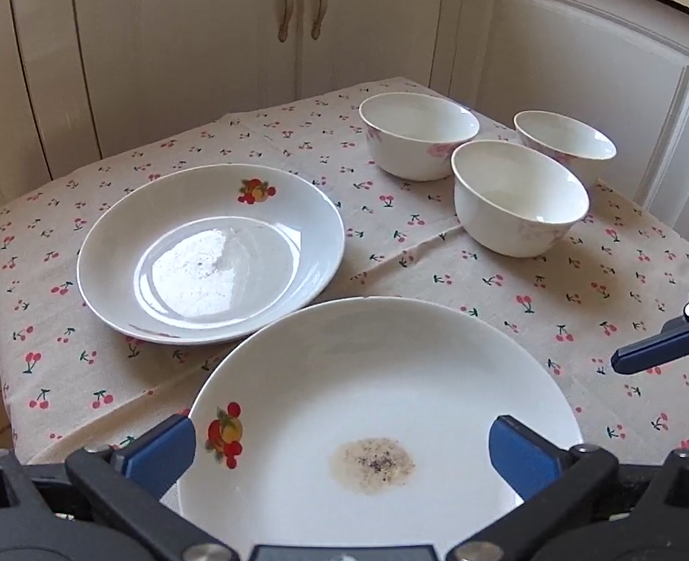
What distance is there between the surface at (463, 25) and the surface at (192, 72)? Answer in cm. About 59.4 cm.
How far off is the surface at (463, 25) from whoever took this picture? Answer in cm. About 88.2 cm.
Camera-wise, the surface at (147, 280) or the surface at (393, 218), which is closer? The surface at (147, 280).
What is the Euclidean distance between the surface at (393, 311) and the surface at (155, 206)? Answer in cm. About 20.9 cm.
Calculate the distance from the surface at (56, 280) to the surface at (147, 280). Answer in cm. About 7.8 cm.
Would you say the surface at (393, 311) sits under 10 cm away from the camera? No.
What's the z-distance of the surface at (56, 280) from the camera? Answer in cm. About 29.9 cm.
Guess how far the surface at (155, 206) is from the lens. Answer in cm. About 33.5 cm.
